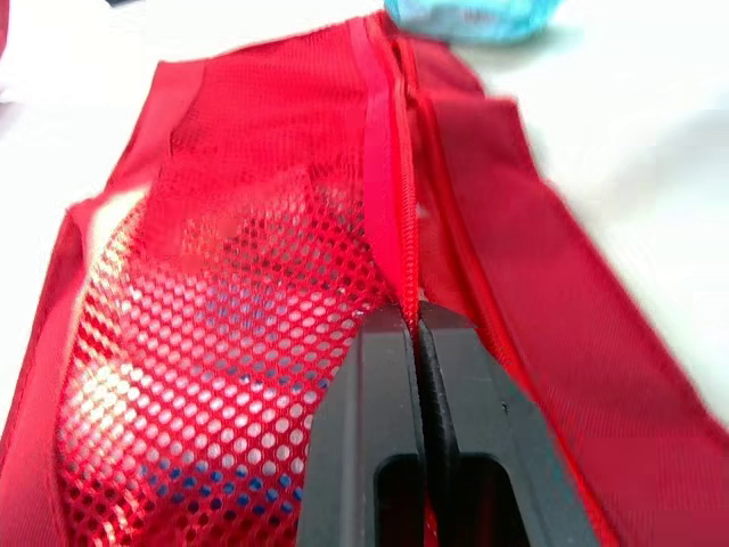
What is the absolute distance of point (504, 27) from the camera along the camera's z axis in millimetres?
215

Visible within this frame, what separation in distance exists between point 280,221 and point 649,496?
10.7 centimetres

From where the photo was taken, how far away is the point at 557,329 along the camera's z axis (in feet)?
0.36

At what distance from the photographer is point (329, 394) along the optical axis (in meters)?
0.07

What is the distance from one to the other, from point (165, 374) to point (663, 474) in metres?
0.11

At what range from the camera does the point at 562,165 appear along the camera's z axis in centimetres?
15.5

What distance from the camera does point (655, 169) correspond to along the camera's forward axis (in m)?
0.14

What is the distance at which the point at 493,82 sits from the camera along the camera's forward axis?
0.659 ft

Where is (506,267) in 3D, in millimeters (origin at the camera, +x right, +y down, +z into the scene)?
(39, -3, 123)

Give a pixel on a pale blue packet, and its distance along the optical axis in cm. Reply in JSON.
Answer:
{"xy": [474, 17], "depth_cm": 21.7}

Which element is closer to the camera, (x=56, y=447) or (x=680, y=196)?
(x=56, y=447)

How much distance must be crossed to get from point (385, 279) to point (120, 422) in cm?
6.9

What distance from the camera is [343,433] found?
2.38 inches

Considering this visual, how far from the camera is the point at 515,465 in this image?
56 millimetres

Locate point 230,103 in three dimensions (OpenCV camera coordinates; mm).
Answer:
(-62, -80, 203)

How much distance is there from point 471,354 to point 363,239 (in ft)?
0.18

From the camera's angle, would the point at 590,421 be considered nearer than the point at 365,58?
Yes

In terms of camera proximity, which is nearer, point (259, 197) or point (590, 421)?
point (590, 421)
